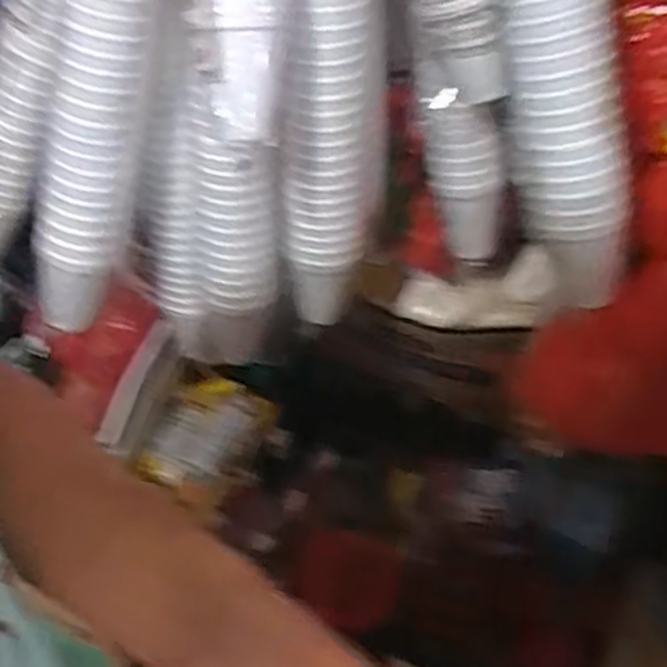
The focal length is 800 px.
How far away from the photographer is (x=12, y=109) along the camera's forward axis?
73.9 cm

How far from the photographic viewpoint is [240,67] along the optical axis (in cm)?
58.2

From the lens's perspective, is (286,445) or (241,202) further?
(286,445)

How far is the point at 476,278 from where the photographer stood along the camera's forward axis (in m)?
1.054

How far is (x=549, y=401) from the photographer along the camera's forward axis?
2.839 ft

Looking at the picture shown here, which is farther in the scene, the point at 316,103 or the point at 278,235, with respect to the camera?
the point at 278,235

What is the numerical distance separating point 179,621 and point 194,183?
53.0cm

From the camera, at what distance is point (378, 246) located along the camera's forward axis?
1.000 meters

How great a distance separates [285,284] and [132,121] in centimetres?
25.4

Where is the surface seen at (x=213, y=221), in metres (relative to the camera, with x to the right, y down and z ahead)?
(-0.117, -0.109, 0.770)

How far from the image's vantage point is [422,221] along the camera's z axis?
93.7 cm

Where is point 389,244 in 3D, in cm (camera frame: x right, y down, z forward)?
(6.8, -11.0, 99.0)

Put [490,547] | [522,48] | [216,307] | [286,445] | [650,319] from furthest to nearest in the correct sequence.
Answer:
1. [286,445]
2. [490,547]
3. [216,307]
4. [650,319]
5. [522,48]

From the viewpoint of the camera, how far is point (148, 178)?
802 mm

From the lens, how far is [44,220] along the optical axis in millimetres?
723

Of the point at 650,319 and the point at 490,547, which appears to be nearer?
the point at 650,319

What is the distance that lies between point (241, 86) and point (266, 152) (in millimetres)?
148

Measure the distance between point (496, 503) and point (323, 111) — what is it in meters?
0.556

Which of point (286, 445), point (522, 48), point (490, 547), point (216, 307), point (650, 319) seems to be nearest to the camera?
point (522, 48)

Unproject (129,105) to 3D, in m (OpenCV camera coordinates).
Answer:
(-0.177, -0.198, 0.677)

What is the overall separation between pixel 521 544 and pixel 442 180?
46.6 centimetres

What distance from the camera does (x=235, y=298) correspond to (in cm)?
82.5

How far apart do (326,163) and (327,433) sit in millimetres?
723
